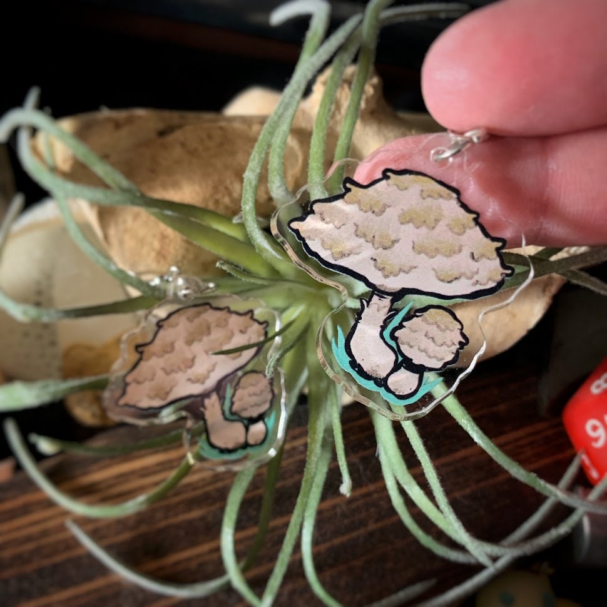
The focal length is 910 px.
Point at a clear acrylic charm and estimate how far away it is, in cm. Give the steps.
Position in the image: (398, 283)
Edge pixels: (383, 171), (415, 416)
Size in pixels = √((415 − 383)² + (416 − 171)²) = 247 px
Real size ≈ 3.1 cm
Distance from the camera = focal length × real size ÷ size in pixels = 910 × 3.1 ÷ 247 = 11.4 cm
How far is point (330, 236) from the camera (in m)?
0.113
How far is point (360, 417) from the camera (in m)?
0.136
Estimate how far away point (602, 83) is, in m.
0.119
